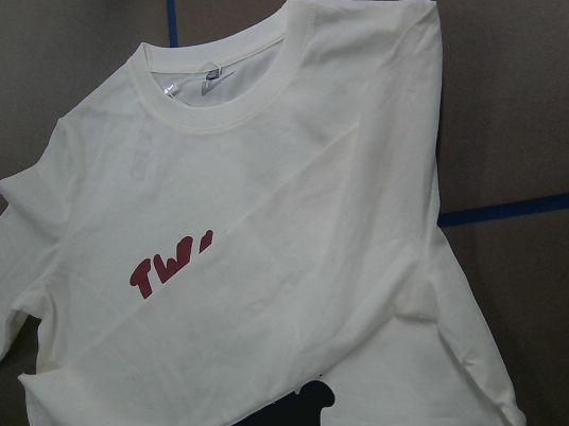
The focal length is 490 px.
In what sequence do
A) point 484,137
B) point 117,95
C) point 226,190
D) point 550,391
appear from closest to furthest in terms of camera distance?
point 550,391, point 484,137, point 226,190, point 117,95

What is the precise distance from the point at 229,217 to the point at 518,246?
0.766ft

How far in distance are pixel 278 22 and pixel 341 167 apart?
5.75 inches

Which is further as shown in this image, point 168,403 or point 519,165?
point 168,403

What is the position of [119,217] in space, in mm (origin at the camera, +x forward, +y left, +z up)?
(494, 164, -5)

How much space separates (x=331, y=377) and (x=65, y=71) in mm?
440

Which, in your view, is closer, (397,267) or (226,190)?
(397,267)

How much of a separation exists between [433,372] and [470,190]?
13.0 centimetres

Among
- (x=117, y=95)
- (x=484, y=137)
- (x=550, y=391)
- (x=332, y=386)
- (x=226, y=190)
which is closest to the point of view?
(x=550, y=391)

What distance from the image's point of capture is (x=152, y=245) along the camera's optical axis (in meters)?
0.47

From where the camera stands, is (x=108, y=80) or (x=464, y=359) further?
(x=108, y=80)

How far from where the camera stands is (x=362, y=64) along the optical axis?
0.39 meters

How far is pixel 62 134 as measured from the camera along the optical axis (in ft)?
1.79

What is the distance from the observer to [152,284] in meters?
0.47

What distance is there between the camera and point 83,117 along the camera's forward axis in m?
0.53

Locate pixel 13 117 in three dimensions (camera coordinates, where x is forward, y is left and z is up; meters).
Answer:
(0.593, 0.323, 0.115)

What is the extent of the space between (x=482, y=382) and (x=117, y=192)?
1.224 ft

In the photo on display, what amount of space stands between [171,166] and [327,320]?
0.21 metres

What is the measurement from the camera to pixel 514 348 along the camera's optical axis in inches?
12.56

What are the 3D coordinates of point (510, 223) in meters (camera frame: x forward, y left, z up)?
(0.328, -0.153, -0.007)

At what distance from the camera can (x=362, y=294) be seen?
0.36m

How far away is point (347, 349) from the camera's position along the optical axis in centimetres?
36.4

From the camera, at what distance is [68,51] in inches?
21.93
